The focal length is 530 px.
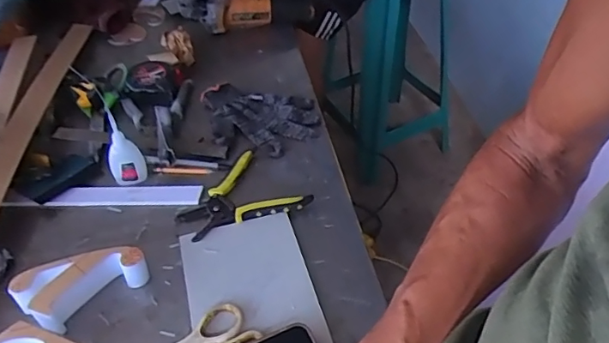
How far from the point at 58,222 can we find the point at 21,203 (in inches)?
2.64

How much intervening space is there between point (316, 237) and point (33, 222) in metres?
0.369

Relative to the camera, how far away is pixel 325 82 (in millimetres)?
1758

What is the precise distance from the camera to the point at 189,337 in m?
0.540

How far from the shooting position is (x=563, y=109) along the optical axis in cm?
33.9

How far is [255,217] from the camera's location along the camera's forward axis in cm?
66.6

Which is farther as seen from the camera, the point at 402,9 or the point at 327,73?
the point at 327,73

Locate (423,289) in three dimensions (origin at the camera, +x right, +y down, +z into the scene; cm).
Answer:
(8.1, 8.1, 36.0)

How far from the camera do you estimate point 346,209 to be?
2.248 feet

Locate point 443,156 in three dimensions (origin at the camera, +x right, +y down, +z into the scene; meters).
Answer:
(0.500, -0.054, 1.897)

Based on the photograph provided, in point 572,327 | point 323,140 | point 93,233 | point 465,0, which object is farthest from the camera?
point 465,0

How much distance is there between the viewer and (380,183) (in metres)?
1.879

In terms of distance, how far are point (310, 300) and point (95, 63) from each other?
566mm

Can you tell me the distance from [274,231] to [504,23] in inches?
60.07

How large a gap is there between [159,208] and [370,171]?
4.177ft

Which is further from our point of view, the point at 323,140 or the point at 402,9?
the point at 402,9

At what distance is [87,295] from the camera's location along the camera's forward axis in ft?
1.887

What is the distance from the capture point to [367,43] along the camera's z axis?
1.717m

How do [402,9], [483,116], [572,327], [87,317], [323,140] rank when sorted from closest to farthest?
[572,327], [87,317], [323,140], [402,9], [483,116]

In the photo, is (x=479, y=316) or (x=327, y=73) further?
(x=327, y=73)

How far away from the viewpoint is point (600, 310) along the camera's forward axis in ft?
0.883

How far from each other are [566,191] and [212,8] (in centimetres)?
74.4

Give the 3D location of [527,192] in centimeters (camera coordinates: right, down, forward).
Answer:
(16.9, 1.6, 39.8)
